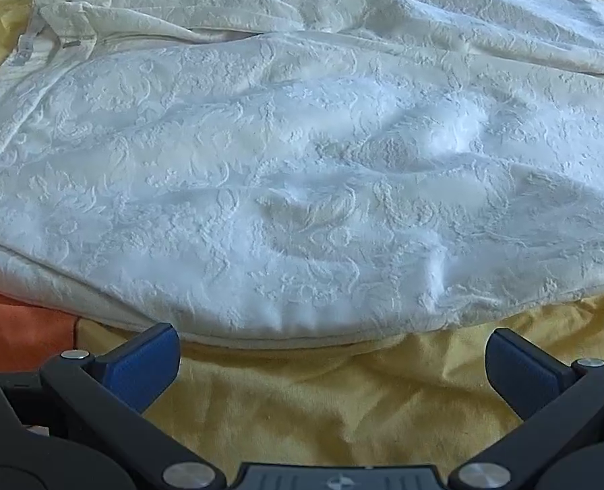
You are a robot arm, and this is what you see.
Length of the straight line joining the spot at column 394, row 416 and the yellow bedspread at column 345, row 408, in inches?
0.7 in
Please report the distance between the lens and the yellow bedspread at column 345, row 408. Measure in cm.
16.7 cm
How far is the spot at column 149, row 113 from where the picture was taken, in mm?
255 mm
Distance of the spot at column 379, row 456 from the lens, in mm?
159 mm
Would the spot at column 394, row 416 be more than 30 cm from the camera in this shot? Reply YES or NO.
NO
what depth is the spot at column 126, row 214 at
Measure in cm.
20.6 cm
